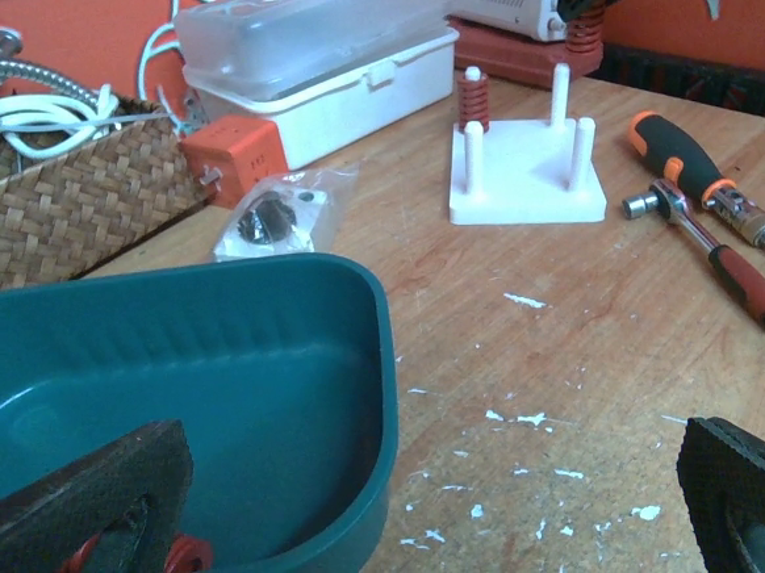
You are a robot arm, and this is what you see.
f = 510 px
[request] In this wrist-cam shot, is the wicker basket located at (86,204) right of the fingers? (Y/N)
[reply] N.
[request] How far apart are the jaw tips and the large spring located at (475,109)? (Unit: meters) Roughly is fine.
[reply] 0.42
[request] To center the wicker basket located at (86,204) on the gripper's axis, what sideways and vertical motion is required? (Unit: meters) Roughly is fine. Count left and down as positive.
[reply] 0.25, 0.04
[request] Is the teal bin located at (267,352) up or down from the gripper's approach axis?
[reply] down
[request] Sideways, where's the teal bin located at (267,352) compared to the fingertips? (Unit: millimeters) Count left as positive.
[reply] 98
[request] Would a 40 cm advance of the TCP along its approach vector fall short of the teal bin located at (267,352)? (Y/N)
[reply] N.
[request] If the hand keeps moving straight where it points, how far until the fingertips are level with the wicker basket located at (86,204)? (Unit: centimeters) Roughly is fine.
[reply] 27
